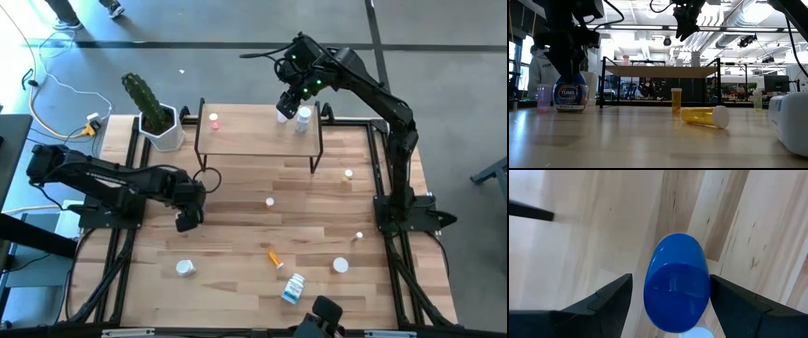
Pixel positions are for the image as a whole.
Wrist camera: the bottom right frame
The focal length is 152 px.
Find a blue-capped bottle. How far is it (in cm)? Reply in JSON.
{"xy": [677, 288], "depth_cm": 8.8}
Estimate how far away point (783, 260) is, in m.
0.167
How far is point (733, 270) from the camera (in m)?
0.174
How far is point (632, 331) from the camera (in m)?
0.195
